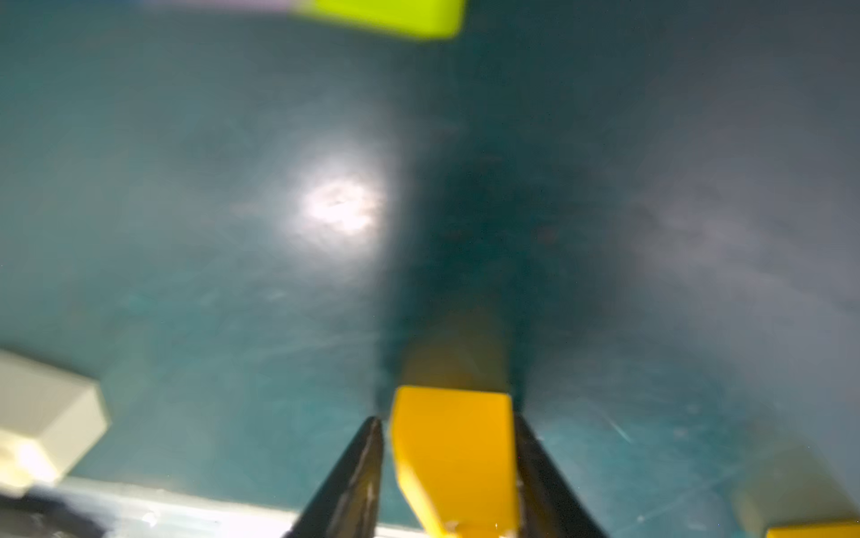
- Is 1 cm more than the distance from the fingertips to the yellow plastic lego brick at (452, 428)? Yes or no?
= No
